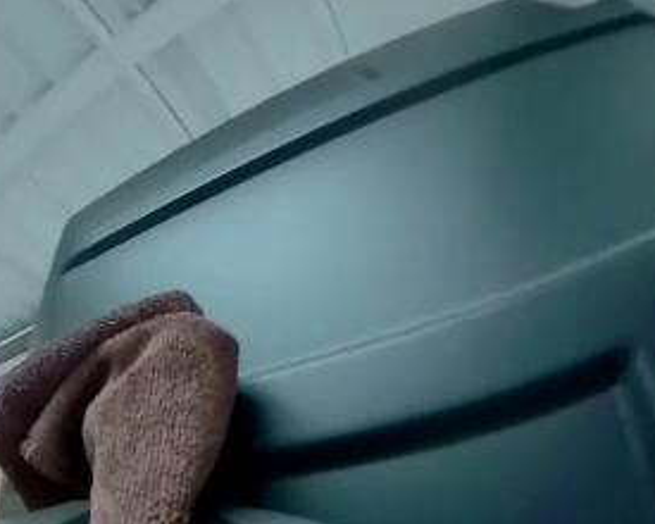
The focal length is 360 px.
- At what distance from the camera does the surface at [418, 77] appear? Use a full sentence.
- The camera's distance to the surface at [418, 77] comes out to 7.5 in.
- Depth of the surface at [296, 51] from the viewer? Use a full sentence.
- The distance from the camera to the surface at [296, 51] is 53.2 in.
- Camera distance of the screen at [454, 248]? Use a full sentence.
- This image doesn't seem to have a screen in it.
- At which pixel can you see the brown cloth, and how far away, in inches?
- [122, 427], 2.9 in
